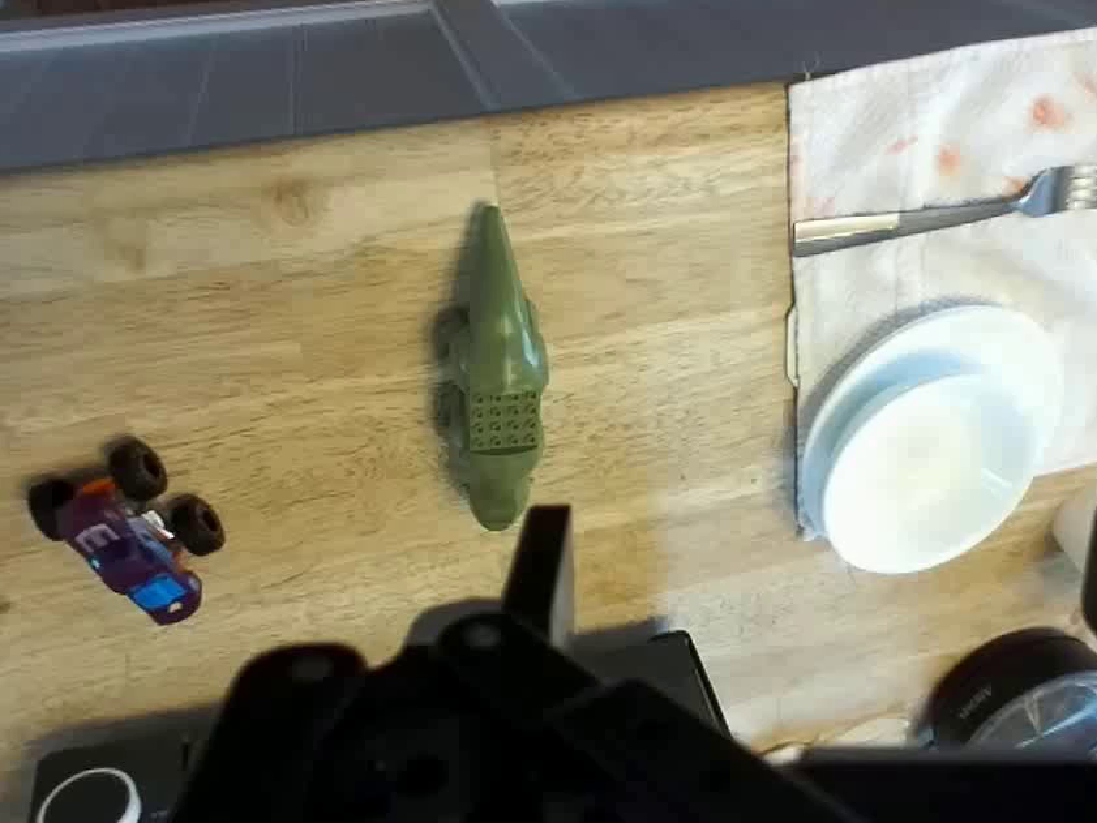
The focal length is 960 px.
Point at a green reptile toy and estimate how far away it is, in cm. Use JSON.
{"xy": [505, 377], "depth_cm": 41.8}
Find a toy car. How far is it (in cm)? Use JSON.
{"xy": [124, 539], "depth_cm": 43.3}
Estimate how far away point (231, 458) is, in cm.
46.4
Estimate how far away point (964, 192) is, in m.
0.49
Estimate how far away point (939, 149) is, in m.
0.48
